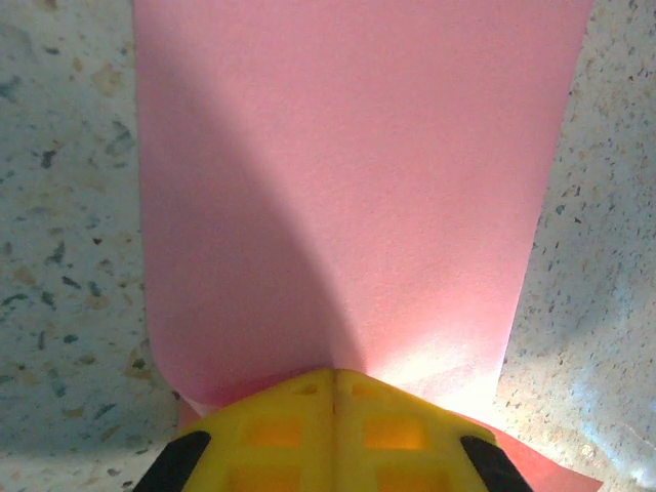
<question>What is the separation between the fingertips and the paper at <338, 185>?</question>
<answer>Approximately 4.8 centimetres.</answer>
